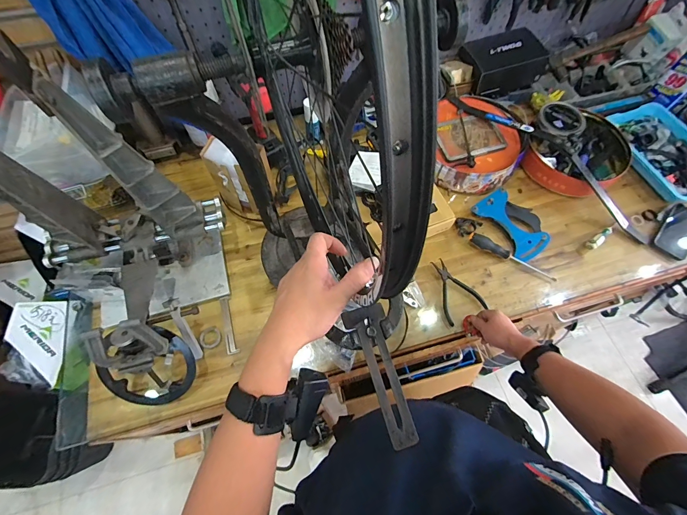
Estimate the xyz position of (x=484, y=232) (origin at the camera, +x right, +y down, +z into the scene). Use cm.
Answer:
(37.6, -6.7, 86.7)

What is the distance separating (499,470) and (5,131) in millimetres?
1060

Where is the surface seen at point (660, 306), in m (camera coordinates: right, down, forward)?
(1.587, 0.248, 1.627)

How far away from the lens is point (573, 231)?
2.860ft

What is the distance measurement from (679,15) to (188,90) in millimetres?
1463

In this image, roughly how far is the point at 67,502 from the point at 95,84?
5.501 ft

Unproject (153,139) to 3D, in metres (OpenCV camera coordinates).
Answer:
(-0.518, -0.323, 0.889)

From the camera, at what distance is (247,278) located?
79.1 cm

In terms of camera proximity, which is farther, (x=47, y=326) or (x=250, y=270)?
(x=47, y=326)

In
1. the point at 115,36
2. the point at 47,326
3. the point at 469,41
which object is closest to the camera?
the point at 115,36

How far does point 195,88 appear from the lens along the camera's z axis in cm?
33.2

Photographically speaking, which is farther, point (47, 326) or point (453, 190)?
point (47, 326)

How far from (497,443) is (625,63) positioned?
4.341ft

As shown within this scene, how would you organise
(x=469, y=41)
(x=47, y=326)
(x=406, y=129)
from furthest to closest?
(x=47, y=326)
(x=469, y=41)
(x=406, y=129)

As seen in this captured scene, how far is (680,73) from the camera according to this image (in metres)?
0.964

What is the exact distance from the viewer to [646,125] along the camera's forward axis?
3.325 feet

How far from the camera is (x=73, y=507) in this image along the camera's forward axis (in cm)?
124.9

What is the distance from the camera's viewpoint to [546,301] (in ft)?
2.593

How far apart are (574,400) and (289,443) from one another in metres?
1.076

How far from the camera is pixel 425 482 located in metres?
0.279

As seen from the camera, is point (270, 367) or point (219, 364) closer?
point (270, 367)

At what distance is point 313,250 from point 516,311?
0.625m

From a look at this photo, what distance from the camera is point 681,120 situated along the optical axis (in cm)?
100.5
